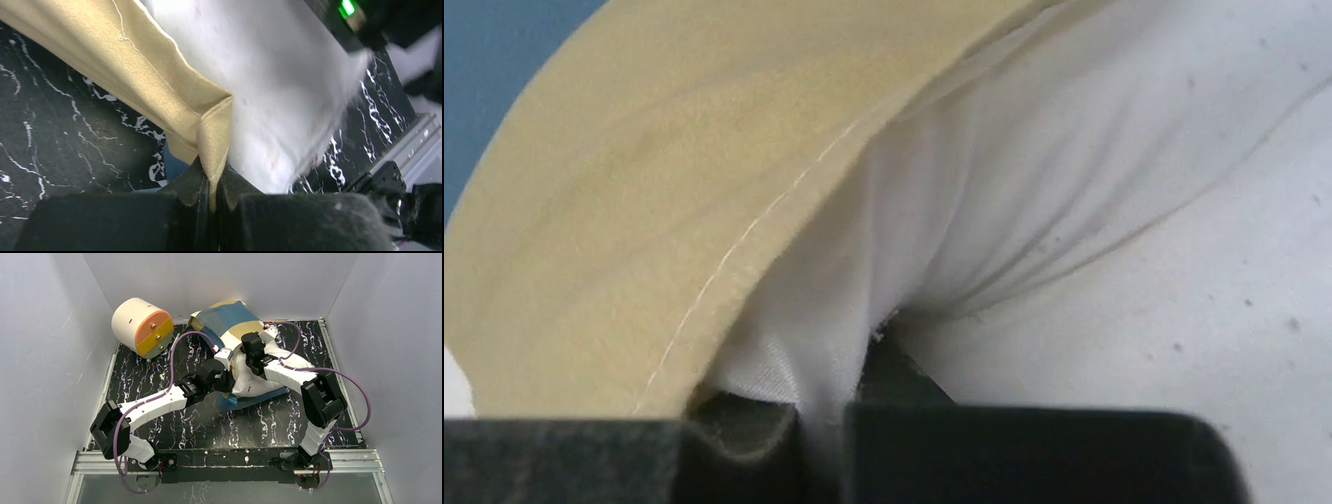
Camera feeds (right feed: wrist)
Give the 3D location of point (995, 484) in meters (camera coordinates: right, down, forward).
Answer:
(0.005, 0.012, 0.032)

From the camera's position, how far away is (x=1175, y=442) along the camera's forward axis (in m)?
0.03

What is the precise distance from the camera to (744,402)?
8.6 cm

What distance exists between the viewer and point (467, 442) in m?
0.03

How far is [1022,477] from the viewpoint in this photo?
0.106 ft

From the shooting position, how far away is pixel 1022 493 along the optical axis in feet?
0.10

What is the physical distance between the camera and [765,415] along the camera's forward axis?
81 millimetres

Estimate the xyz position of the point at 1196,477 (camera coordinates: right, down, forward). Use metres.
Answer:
(0.016, 0.011, 0.033)

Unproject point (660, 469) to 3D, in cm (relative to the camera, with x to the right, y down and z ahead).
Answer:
(-1.3, 1.2, 3.5)

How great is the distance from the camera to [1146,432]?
34mm

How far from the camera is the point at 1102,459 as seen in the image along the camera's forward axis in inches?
1.31

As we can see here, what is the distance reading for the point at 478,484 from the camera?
1.23 inches
